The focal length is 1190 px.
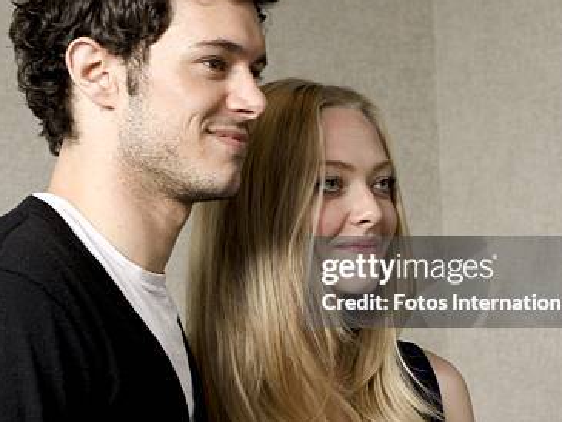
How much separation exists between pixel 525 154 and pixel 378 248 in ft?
4.73

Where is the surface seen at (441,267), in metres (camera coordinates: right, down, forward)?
(0.42, 0.15, 3.15)

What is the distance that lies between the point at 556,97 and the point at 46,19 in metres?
1.73

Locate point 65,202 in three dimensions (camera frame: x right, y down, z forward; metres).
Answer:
(-0.26, -0.01, 1.41)

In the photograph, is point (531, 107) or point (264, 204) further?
point (531, 107)

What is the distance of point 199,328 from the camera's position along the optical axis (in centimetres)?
170

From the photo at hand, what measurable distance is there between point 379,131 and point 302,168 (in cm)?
15

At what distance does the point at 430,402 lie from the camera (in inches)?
70.5

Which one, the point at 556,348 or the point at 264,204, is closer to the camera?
the point at 264,204

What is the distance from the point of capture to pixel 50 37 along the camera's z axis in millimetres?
1519

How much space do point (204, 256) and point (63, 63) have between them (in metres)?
0.37

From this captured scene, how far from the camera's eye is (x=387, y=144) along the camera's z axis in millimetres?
1775

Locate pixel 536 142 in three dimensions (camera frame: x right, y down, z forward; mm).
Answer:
(641, -173, 3032)

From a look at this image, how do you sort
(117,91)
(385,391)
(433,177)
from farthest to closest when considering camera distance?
(433,177), (385,391), (117,91)

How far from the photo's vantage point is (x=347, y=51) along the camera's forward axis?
11.1 ft

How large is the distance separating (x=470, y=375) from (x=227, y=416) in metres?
1.81

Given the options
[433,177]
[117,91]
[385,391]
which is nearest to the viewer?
[117,91]

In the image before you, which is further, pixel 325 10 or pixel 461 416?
pixel 325 10

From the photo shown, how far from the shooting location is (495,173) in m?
3.21

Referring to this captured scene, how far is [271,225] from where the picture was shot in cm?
170

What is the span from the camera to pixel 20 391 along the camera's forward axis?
115 centimetres

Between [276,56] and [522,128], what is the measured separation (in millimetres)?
701

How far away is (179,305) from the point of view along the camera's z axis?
3186 mm
